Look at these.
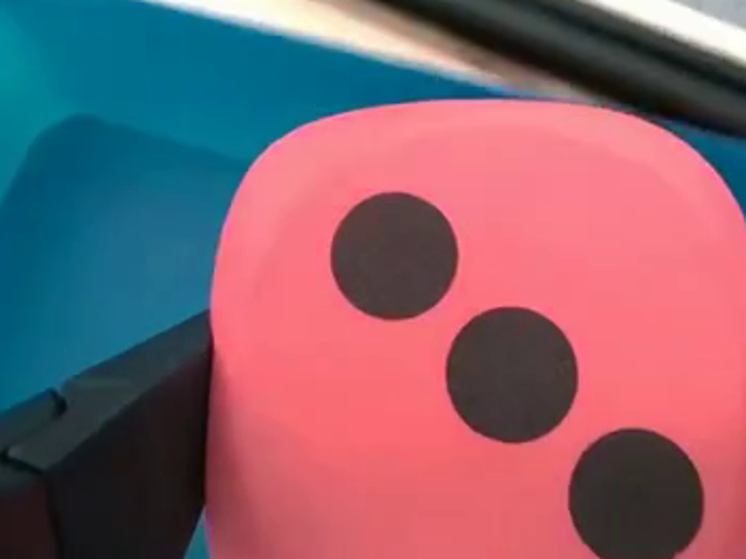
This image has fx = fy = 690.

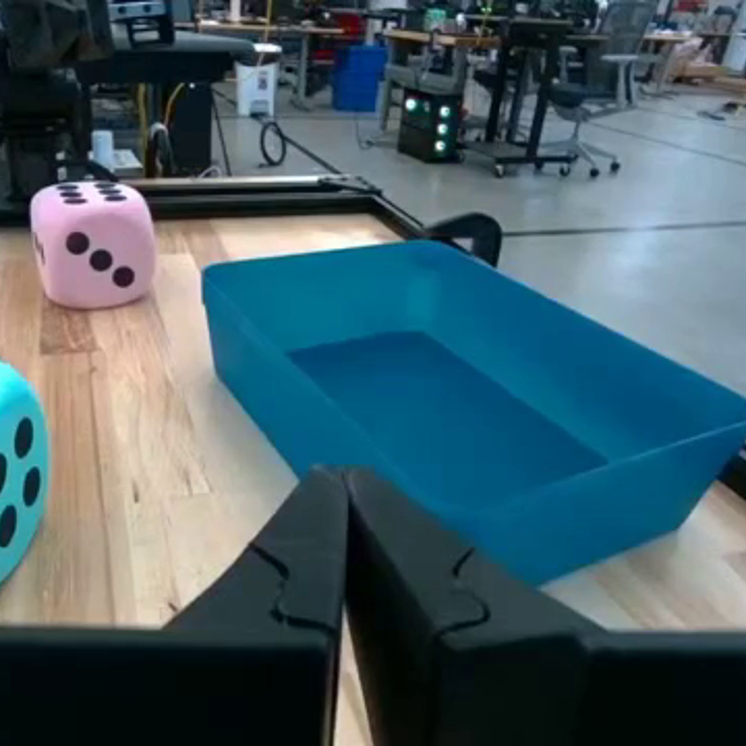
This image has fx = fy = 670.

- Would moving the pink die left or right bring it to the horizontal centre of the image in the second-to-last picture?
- left
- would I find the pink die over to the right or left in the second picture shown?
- left
